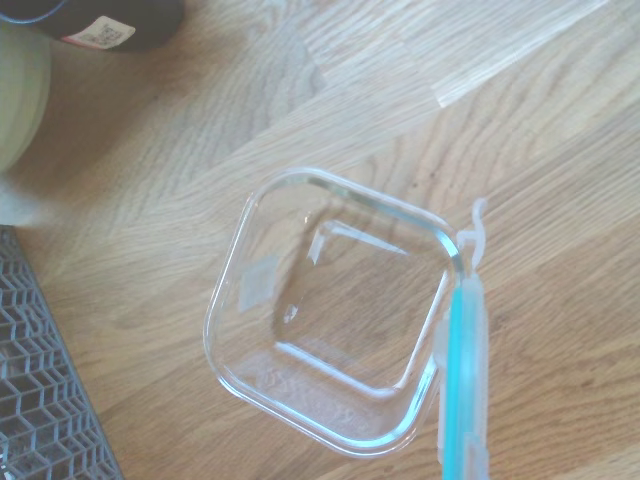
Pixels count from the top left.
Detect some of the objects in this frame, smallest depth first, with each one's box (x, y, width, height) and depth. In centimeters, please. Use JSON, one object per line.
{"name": "clear plastic lid", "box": [205, 169, 260, 287], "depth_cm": 36.4}
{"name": "gray metal basket", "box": [0, 226, 122, 254], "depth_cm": 38.8}

